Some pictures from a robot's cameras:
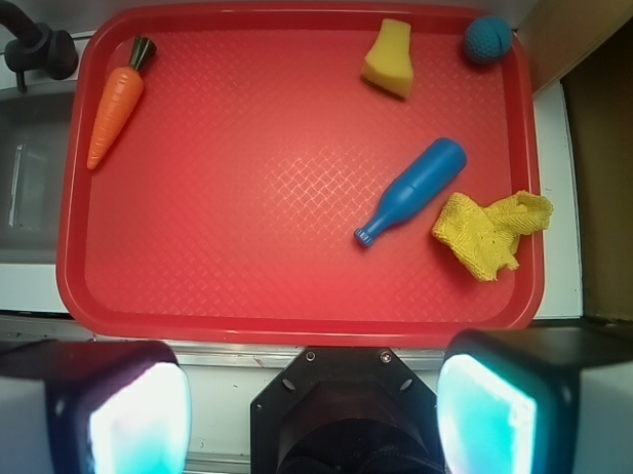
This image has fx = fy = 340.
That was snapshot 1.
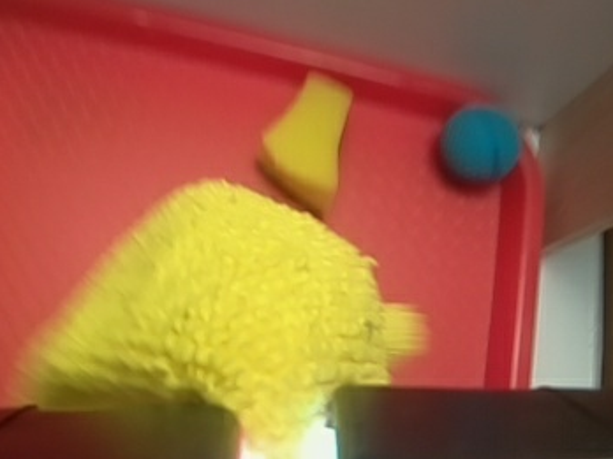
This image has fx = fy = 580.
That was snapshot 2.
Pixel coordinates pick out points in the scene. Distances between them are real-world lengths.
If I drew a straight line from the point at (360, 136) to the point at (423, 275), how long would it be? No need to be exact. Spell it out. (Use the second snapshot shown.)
eight centimetres
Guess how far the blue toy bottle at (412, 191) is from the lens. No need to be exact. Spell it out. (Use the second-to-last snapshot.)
twenty-eight centimetres
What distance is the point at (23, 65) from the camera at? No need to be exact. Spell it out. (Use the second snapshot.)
thirty-one centimetres
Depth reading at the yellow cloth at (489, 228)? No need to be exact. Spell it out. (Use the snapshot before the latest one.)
twenty-six centimetres
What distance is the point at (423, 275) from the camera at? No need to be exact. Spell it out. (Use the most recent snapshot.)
thirty-one centimetres
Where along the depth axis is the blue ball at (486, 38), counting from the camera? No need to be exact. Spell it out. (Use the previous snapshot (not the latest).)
twenty-nine centimetres
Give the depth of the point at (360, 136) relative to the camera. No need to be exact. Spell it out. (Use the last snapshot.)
thirty-three centimetres
